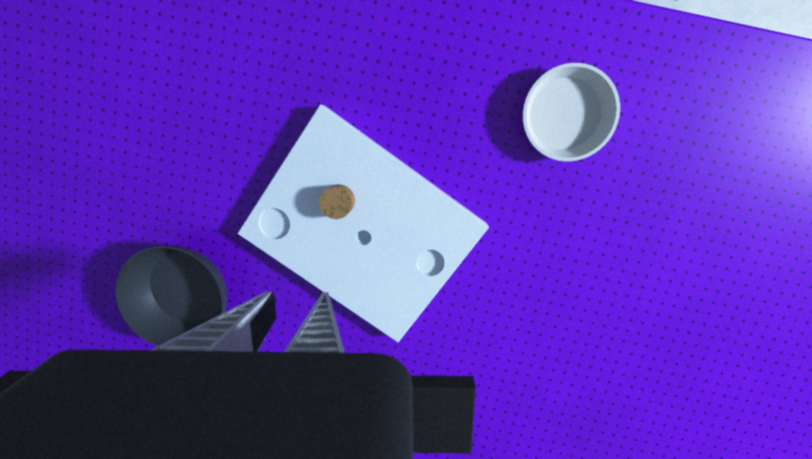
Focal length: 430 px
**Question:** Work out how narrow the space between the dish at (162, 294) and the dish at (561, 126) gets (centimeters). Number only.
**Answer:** 22

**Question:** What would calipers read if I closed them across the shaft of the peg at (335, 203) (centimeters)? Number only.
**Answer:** 2

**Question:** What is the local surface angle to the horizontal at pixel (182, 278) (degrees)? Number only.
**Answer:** 0

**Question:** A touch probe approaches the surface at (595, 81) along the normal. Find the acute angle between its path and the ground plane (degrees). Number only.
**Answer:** 24

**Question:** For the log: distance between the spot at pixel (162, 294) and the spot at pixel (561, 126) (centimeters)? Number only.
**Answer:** 30

